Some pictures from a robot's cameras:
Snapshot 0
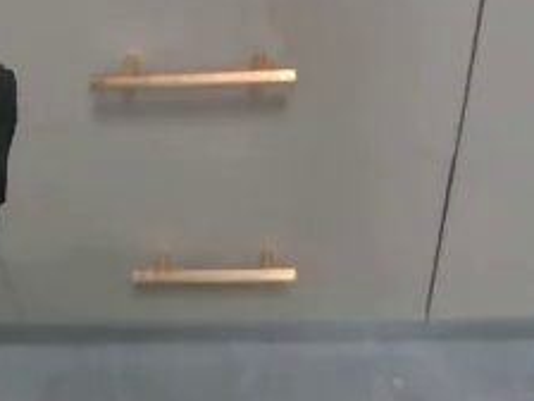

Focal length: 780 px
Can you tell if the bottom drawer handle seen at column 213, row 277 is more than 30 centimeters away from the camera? yes
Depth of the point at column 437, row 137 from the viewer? 67.6 centimeters
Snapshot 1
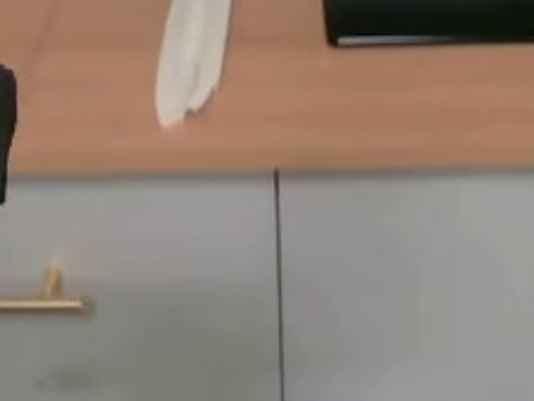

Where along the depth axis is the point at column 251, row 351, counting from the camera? 68.2 centimeters
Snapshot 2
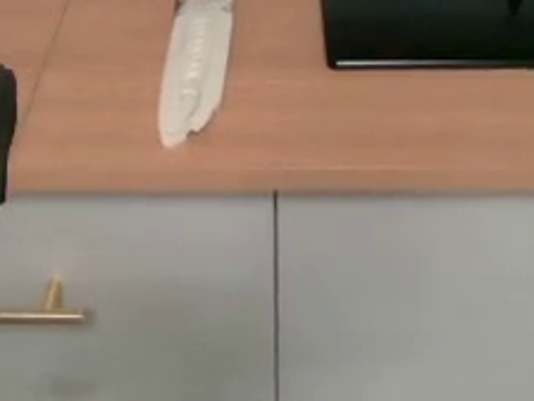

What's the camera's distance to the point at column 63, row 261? 56.5 centimeters
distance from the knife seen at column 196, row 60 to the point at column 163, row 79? 2.5 centimeters
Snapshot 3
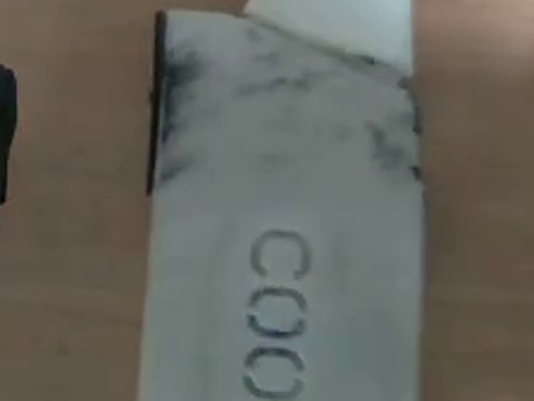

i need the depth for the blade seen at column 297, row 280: 13.3 centimeters
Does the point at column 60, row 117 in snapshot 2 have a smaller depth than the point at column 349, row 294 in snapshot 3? no
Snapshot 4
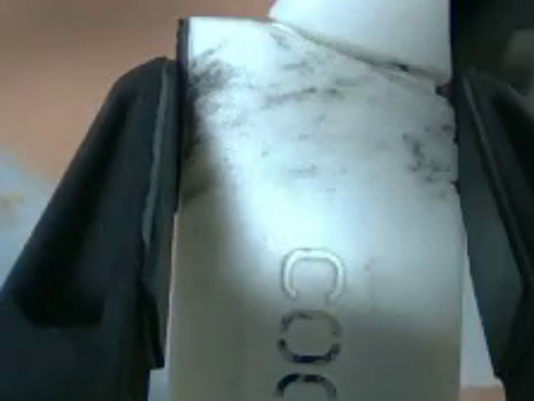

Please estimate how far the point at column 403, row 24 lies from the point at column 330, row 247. 3.8 centimeters
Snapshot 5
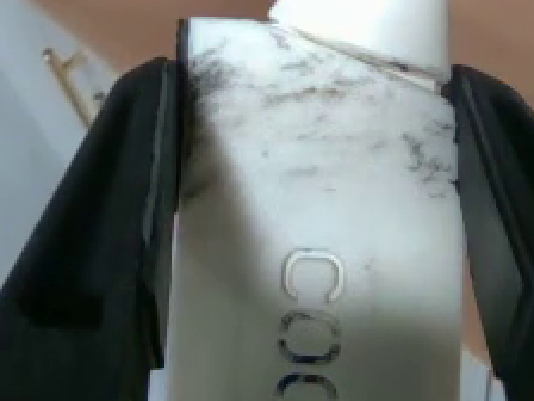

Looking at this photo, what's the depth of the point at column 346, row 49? 12.0 centimeters
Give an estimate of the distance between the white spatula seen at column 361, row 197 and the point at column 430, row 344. 2.4 centimeters
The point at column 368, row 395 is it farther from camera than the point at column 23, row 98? no
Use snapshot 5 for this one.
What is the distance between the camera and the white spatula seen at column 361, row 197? 11.8 centimeters
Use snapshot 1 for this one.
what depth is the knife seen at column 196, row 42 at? 49.0 centimeters
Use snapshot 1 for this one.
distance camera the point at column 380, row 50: 50.1 centimeters
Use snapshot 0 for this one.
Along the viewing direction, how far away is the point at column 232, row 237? 77.1 centimeters
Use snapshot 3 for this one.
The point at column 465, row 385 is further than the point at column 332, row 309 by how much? 2.1 centimeters
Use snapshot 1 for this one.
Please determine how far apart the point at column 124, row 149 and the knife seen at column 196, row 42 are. 8.8 centimeters
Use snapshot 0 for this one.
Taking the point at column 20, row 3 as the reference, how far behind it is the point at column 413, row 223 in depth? 21.0 centimeters
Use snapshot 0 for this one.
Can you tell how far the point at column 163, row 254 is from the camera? 79.1 centimeters
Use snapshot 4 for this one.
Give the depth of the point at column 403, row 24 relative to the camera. 12.7 centimeters
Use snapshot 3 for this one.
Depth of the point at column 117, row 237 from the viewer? 15.4 centimeters
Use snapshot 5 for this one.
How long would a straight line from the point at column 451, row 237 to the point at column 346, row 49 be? 3.3 centimeters
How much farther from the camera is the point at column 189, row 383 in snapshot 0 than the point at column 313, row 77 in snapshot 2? 35.2 centimeters
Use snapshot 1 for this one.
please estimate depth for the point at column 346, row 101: 47.0 centimeters
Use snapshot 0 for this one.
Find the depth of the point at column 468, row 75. 62.4 centimeters
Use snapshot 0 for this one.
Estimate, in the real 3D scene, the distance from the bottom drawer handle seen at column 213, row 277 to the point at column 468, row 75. 32.8 centimeters
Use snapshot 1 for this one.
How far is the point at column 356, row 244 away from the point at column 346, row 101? 13.2 centimeters
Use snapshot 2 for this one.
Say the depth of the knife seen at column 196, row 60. 50.5 centimeters
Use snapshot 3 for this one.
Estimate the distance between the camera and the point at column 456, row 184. 16.0 centimeters
